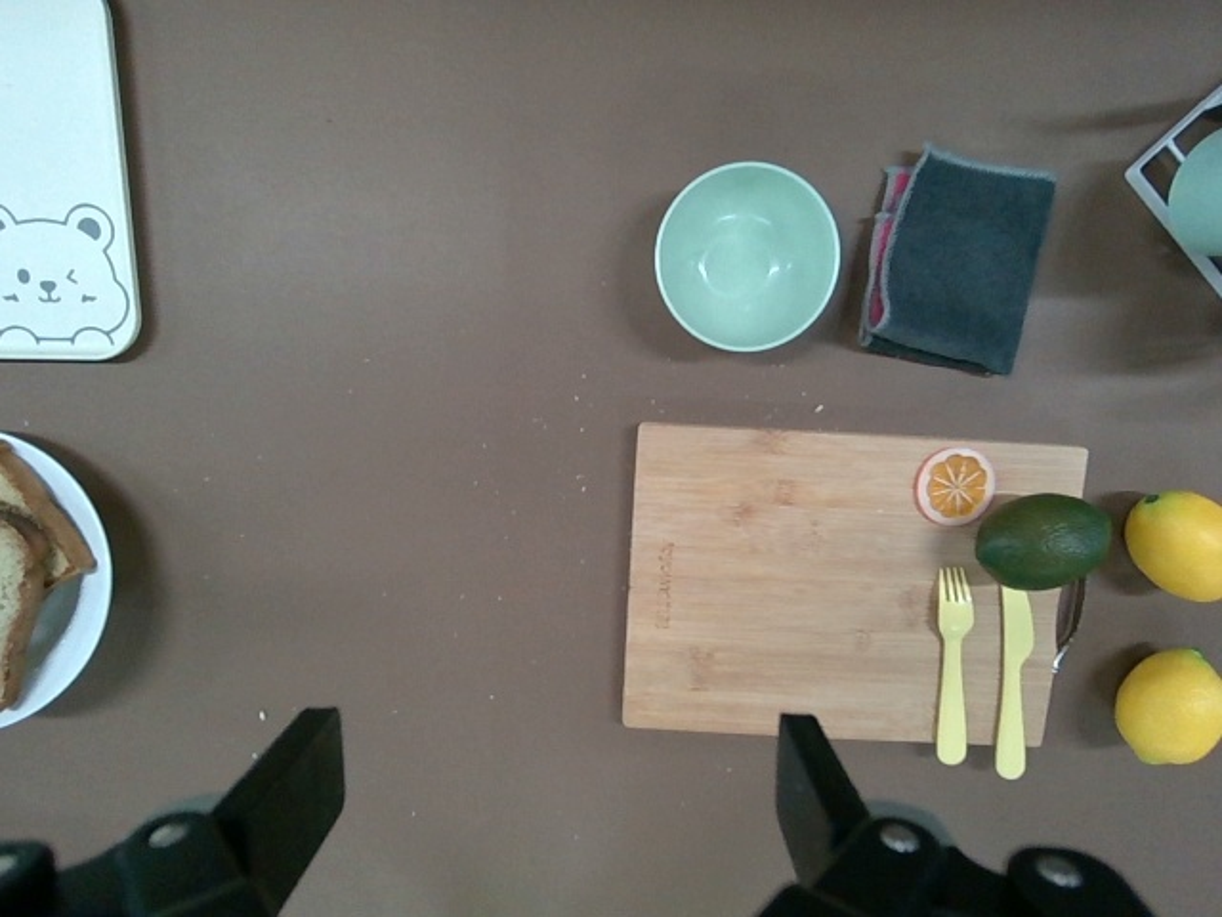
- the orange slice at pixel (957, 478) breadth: 58mm
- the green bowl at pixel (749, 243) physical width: 118mm
